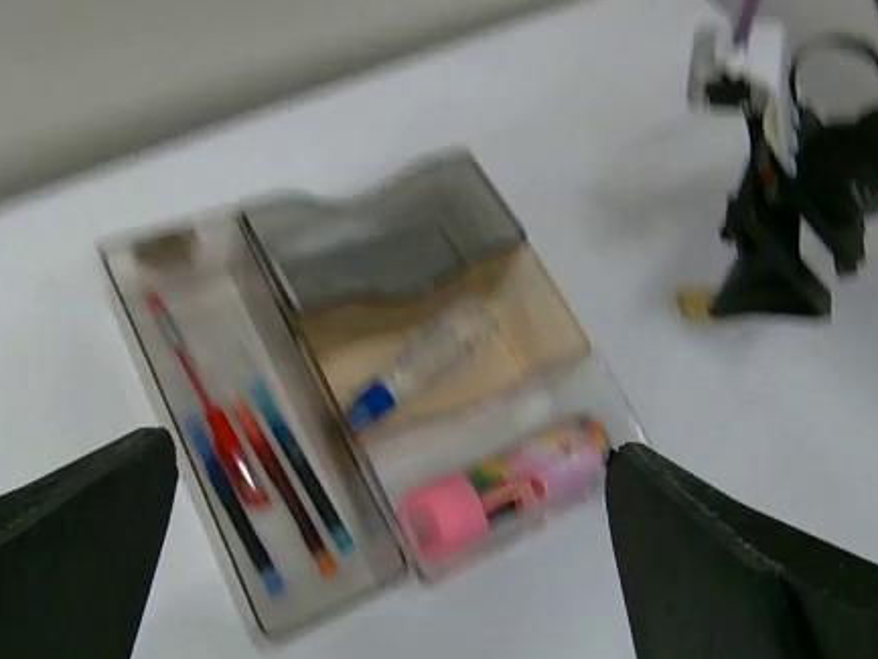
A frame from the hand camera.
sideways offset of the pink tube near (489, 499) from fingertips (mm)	right: 44
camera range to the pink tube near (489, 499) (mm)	437
